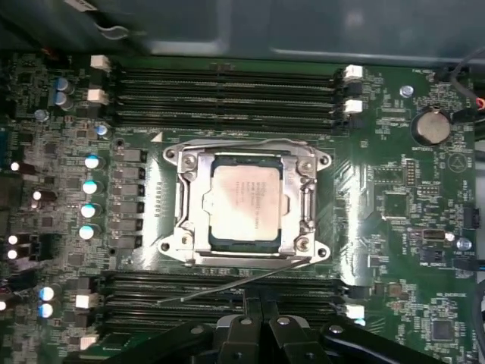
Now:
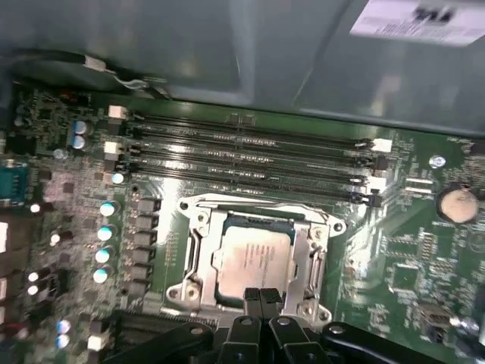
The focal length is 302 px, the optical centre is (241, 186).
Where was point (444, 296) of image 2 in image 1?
[435, 218]
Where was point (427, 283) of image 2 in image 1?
[417, 207]
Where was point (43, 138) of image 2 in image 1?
[23, 101]
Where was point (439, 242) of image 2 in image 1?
[421, 166]
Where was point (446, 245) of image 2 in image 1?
[428, 168]
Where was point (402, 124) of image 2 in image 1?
[369, 58]
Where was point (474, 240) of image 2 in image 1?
[452, 161]
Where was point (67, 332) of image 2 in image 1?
[51, 300]
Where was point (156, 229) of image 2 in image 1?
[143, 181]
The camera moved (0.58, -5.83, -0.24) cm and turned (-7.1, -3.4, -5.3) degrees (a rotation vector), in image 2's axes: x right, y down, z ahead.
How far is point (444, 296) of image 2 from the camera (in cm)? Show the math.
Match in image 1: (435, 218)
Lens distortion: small
Corrected for the turn = (435, 218) rotated by (7.1, 3.4, 5.3) degrees = (457, 200)
Shift in y = 200 − 296 = -96 px
Pixels from centre = 200 − 186 = 14 px
Depth = (focal length × move down − pixels from centre × move ahead) ÷ shift = (302 × (-5.83) − 14 × (-0.24)) ÷ (-96) = (-1760.66 − (-3.36)) ÷ (-96) = -1757.3 ÷ (-96) = 18.3 cm
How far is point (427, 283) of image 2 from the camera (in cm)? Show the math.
Match in image 1: (417, 207)
Lens distortion: small
Corrected for the turn = (417, 207) rotated by (7.1, 3.4, 5.3) degrees = (440, 187)
Shift in y = 187 − 283 = -96 px
Pixels from centre = 187 − 186 = 1 px
Depth = (focal length × move down − pixels from centre × move ahead) ÷ shift = (302 × (-5.83) − 1 × (-0.24)) ÷ (-96) = (-1760.66 − (-0.24)) ÷ (-96) = -1760.42 ÷ (-96) = 18.3 cm
